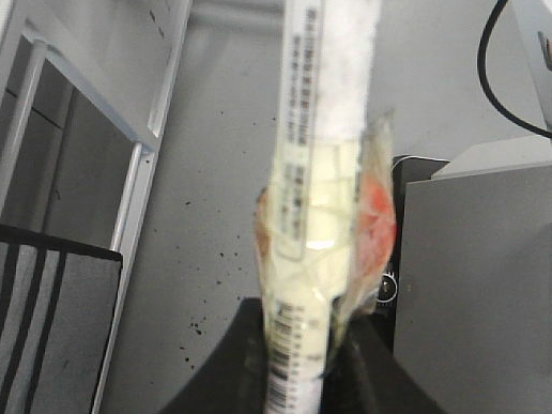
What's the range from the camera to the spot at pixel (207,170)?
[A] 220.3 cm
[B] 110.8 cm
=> B
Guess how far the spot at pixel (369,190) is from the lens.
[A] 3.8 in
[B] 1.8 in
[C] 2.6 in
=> A
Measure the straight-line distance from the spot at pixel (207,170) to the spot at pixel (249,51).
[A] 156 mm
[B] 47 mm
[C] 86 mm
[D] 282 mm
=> D
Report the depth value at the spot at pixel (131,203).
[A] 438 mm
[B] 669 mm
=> B
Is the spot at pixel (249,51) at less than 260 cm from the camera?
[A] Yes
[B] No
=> A
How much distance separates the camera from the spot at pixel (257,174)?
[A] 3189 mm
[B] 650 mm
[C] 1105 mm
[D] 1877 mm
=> C
